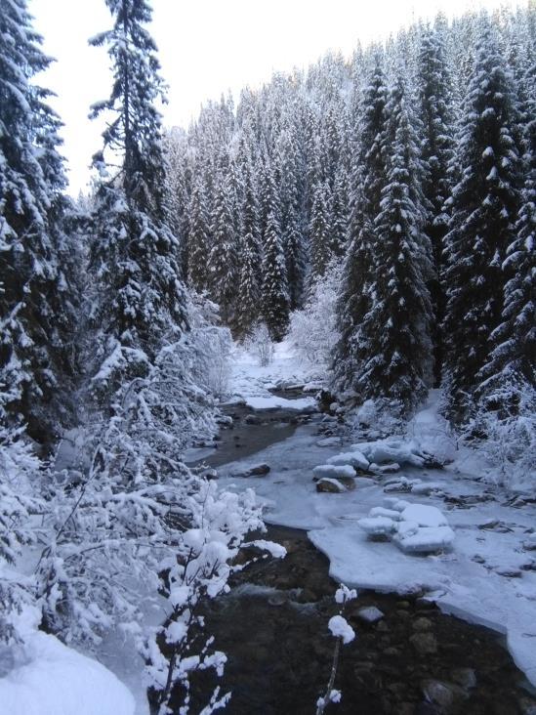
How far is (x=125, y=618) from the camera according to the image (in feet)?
19.1

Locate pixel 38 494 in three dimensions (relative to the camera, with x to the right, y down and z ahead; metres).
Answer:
(-3.33, 1.99, 6.87)

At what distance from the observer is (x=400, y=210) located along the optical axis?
62.5ft

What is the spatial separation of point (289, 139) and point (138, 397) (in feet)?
243

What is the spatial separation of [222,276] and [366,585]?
4039 centimetres

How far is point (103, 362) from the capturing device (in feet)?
39.1

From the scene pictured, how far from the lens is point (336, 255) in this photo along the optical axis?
44594 mm

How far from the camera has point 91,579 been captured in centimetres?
498

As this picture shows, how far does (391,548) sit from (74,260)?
12.8 metres

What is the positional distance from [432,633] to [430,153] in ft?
70.4

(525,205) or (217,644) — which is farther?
(525,205)

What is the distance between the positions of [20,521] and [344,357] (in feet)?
61.0

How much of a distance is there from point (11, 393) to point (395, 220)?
15538 mm

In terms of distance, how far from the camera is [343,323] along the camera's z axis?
22781mm

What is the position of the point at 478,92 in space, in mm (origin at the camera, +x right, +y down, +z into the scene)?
(7485, -9408, 16828)

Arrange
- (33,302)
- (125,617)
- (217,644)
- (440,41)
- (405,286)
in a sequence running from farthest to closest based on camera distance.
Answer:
(440,41), (405,286), (33,302), (217,644), (125,617)

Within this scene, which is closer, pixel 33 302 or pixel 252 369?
pixel 33 302

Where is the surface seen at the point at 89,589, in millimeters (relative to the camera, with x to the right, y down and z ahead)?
(-1865, 2420, 4949)

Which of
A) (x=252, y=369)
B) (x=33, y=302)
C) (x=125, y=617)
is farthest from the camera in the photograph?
(x=252, y=369)

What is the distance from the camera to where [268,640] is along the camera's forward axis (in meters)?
7.21

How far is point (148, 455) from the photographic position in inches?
313

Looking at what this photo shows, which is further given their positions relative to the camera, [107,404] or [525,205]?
[525,205]

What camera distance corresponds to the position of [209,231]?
49.4 metres
